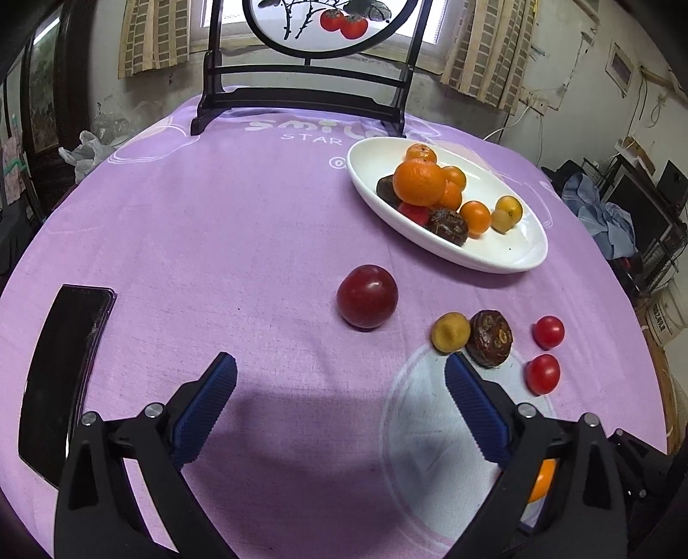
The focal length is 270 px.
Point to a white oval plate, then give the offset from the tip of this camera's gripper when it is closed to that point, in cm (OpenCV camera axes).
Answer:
(511,253), offset (18.8, -6.8, 11.5)

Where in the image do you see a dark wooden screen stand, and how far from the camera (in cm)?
(300, 103), 38.1 cm

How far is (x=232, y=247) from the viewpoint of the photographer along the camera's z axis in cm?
19.3

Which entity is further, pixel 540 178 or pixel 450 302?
pixel 540 178

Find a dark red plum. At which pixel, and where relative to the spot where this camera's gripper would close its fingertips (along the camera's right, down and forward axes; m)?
(367, 295), offset (0.016, -0.028, 0.021)

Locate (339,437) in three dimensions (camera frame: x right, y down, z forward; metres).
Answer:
(0.000, 0.083, 0.125)

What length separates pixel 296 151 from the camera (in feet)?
1.001

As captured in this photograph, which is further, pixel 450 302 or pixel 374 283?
pixel 450 302

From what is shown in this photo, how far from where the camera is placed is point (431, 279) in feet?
0.682

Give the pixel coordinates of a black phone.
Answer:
[64,370]

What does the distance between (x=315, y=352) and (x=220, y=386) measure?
70 millimetres

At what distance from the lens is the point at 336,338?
0.535 feet

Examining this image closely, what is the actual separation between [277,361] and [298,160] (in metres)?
0.242

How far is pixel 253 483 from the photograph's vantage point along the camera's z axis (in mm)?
101

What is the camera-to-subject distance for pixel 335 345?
16.0 centimetres

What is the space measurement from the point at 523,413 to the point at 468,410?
2.4 centimetres

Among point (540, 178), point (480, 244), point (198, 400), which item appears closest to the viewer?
point (198, 400)

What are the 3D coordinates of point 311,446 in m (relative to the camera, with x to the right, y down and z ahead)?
(-0.015, 0.085, 0.120)

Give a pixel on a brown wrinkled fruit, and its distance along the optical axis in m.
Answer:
(490, 337), 0.157 m

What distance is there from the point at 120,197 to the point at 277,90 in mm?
318

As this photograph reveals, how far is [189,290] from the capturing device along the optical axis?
16.3 centimetres

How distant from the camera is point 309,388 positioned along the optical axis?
141mm

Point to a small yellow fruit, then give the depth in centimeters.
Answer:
(449, 333), 15.6 centimeters
